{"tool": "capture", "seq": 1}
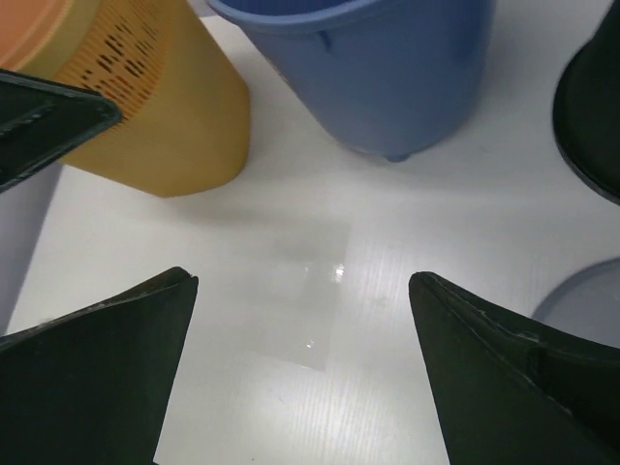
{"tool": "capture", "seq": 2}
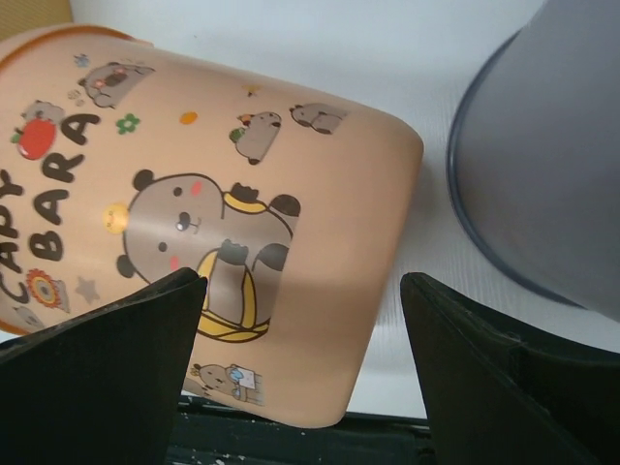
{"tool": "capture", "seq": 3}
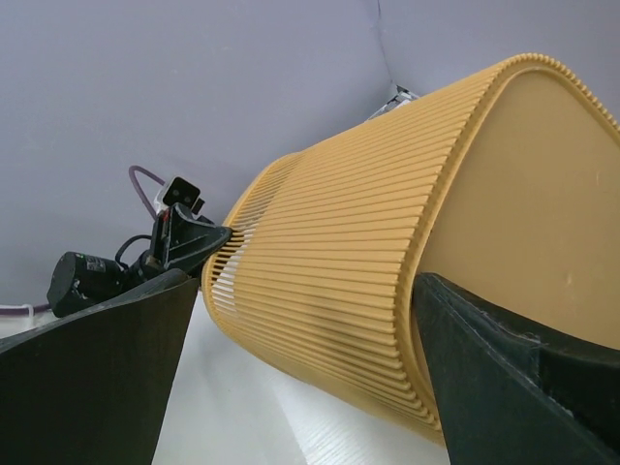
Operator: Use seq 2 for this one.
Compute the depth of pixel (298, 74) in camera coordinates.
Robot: Maybe 0.37 m.
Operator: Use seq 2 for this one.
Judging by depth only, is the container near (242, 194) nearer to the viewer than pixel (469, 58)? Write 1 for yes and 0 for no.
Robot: 1
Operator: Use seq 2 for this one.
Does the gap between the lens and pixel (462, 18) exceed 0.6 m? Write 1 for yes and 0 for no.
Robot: 0
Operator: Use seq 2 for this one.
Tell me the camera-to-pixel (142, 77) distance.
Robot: That's 0.19 m.
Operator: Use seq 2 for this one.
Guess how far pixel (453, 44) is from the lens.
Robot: Roughly 0.33 m.
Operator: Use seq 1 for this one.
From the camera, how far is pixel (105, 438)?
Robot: Roughly 0.09 m from the viewpoint.
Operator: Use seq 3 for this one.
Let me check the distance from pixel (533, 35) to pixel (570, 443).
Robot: About 0.44 m.
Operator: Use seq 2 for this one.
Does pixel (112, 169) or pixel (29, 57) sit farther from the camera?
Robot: Probably pixel (29, 57).
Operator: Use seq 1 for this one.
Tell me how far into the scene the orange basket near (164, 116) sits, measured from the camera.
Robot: That's 0.43 m.
